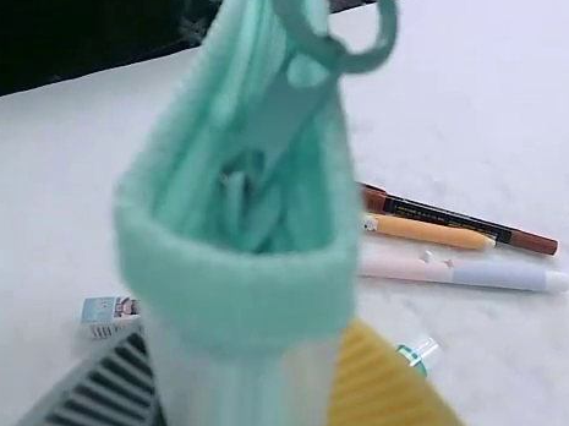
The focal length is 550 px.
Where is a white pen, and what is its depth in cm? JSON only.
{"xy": [481, 273], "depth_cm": 29.8}
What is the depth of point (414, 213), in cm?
33.6
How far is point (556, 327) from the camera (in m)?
0.282
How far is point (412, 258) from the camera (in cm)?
31.0
